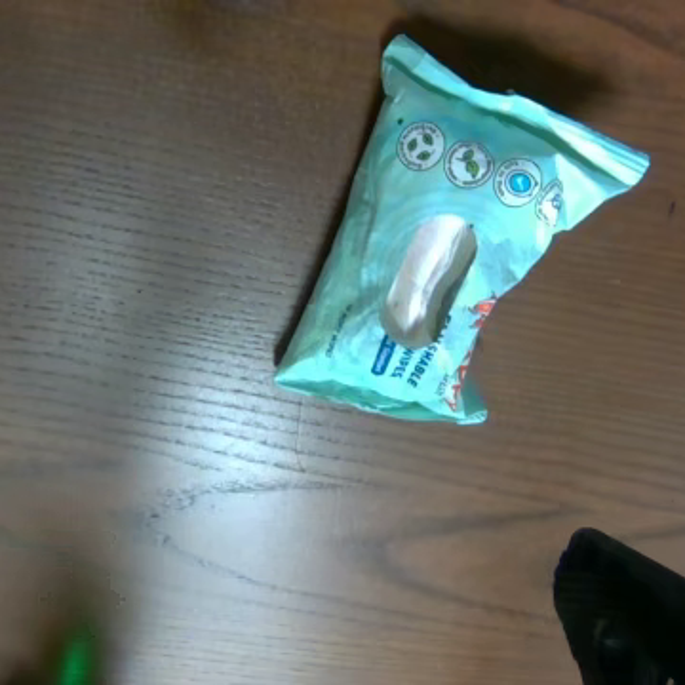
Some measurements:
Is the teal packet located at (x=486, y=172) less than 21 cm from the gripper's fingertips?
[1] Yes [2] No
1
